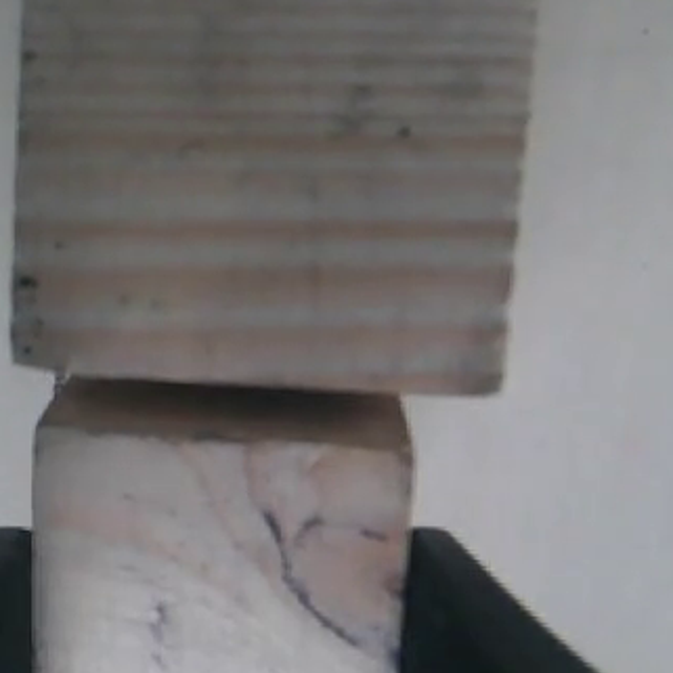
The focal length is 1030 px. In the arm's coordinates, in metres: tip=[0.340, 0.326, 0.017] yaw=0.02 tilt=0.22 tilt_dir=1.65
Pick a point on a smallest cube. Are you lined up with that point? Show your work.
Smallest cube: at (221, 611)
Spot straight below the gripper: (206, 593)
Offset right in the picture ≈ 0.001 m
Offset up in the picture ≈ 0.009 m
Picture right, in the arm's axes = (cos(yaw), sin(yaw)) = (cos(0.02), sin(0.02)) = (1.000, 0.020)
Picture up, in the arm's axes = (-sin(yaw), cos(yaw)) = (-0.020, 1.000)
Move = offset right × picture right + offset up × picture up = 0.001 × (1.000, 0.020) + 0.009 × (-0.020, 1.000) = (0.001, 0.009) m
Target = tip + move = (0.340, 0.326) + (0.001, 0.009) = (0.341, 0.335) m
Distance to move = √(0.001² + 0.009²) = 0.009 m
Lined up (within 0.02 m)? 0.009 < 0.02, so yes
